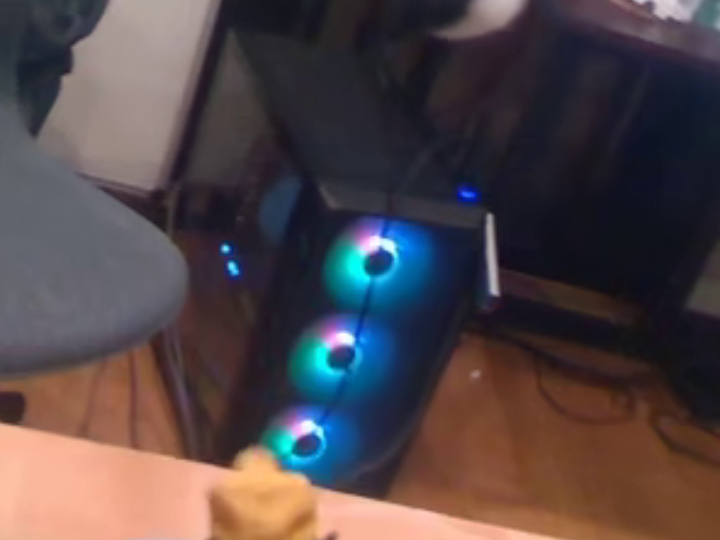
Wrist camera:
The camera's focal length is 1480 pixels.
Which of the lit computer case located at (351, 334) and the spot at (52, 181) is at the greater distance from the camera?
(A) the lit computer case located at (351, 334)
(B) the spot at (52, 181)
(A) the lit computer case located at (351, 334)
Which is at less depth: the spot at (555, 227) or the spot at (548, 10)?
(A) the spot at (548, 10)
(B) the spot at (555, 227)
(A) the spot at (548, 10)
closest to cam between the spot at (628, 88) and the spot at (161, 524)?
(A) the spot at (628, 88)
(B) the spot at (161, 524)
(B) the spot at (161, 524)
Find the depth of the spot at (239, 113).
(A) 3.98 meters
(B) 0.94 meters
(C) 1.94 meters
(C) 1.94 meters
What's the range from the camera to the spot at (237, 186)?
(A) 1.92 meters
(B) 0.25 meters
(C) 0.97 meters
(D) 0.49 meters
(A) 1.92 meters
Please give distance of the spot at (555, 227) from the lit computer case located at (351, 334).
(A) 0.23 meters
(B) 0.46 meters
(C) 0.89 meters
(C) 0.89 meters
